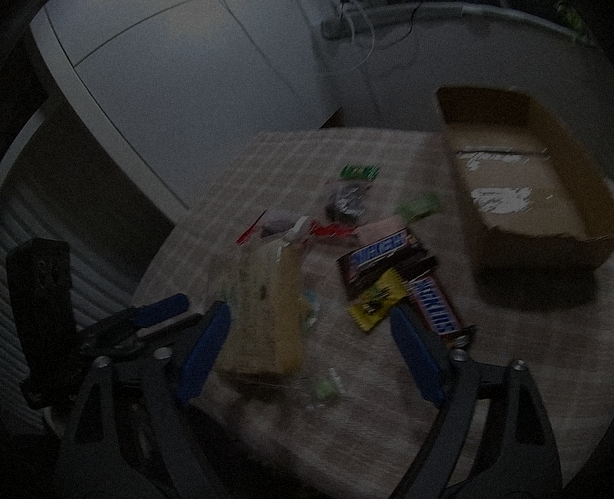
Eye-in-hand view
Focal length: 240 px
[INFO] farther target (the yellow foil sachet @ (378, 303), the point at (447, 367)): The yellow foil sachet @ (378, 303).
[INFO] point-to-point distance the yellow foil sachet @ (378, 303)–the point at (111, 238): 0.551m.
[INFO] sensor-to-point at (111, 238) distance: 0.395m.
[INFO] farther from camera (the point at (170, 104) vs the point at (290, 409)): The point at (170, 104).
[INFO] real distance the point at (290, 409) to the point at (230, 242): 0.209m.
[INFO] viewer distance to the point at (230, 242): 0.292m.
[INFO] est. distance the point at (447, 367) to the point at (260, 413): 0.157m.
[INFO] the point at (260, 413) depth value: 0.152m.
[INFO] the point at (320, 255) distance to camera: 0.229m.
